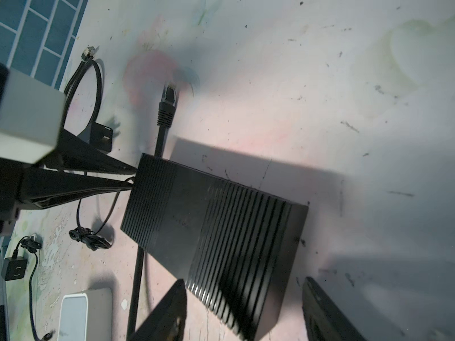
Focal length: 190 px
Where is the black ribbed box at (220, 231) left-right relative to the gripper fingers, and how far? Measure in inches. 0.4 inches to the left.
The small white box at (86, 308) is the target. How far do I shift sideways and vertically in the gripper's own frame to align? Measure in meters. 0.154 meters to the left, then 0.107 meters down.
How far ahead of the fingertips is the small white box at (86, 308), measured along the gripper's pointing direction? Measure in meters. 0.056 meters.
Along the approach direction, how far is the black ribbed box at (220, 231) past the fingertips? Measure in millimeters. 23 millimeters.
